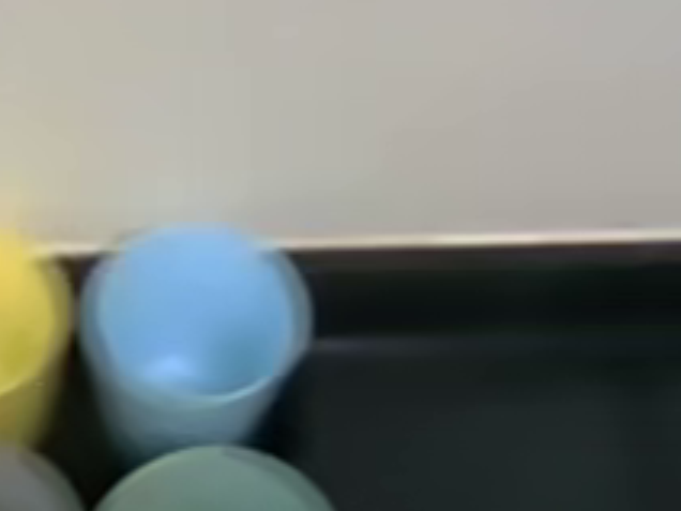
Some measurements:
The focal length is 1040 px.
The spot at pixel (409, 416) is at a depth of 45.8 cm.
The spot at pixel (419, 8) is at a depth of 36.3 cm.
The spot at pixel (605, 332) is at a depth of 50.3 cm.
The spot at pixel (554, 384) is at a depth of 48.6 cm.
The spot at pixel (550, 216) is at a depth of 45.9 cm.
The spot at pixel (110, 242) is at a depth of 41.9 cm.
